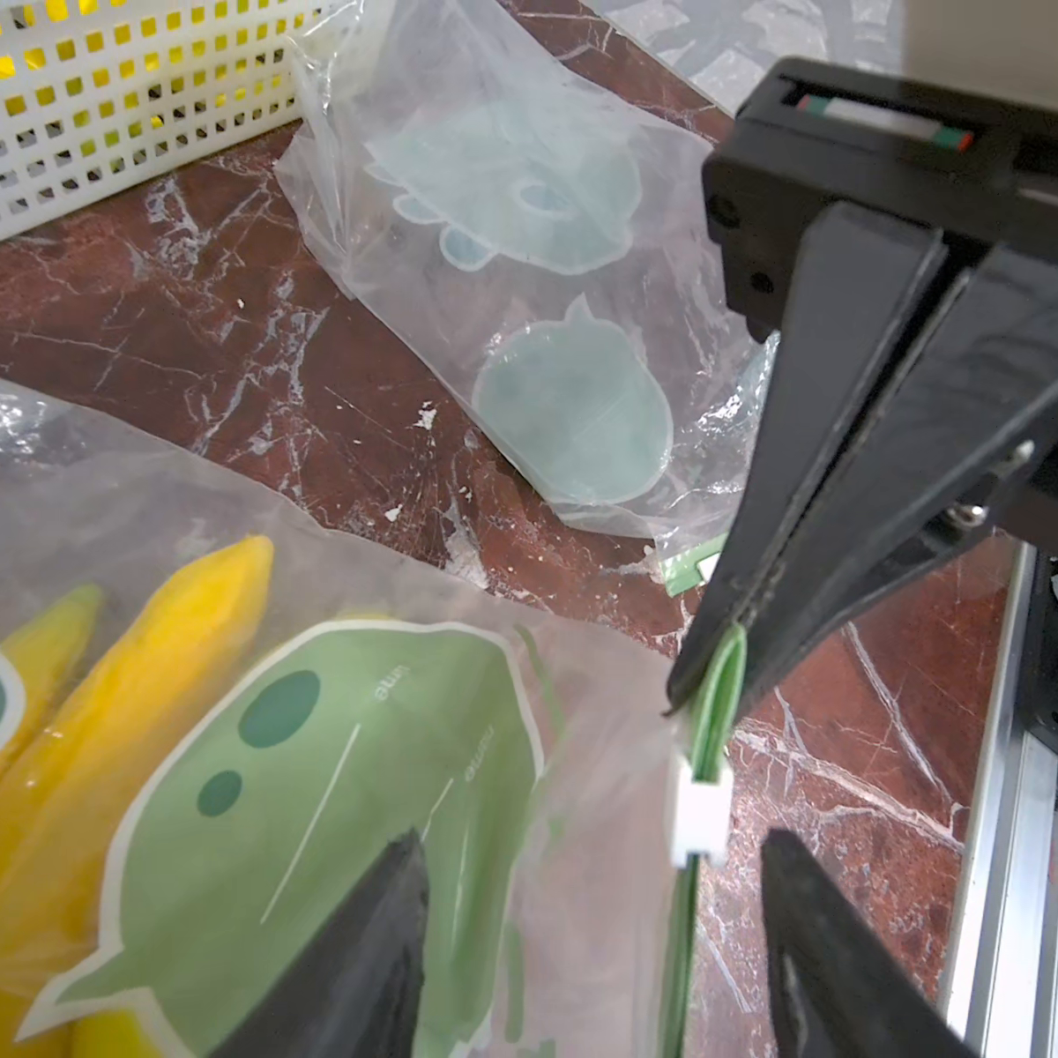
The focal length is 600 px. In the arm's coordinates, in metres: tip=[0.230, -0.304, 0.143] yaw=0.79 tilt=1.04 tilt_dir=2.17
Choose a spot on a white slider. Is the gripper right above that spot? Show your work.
White slider: at (698, 815)
Spot straight below the gripper: (477, 883)
Offset right in the picture ~ 0.011 m
Offset up in the picture ~ 0.005 m
Picture right, in the arm's axes = (cos(yaw), sin(yaw)) = (cos(0.79), sin(0.79)) = (0.704, 0.710)
Picture up, in the arm's axes = (-sin(yaw), cos(yaw)) = (-0.710, 0.704)
Move = offset right * picture right + offset up * picture up = 0.011 * (0.704, 0.710) + 0.005 * (-0.710, 0.704) = (0.004, 0.011) m
Goal = tip + move = (0.230, -0.304) + (0.004, 0.011) = (0.234, -0.293) m
Distance to move = sqrt(0.004**2 + 0.011**2) = 0.012 m
Lined up (within 0.02 m)? 0.012 < 0.02, so yes
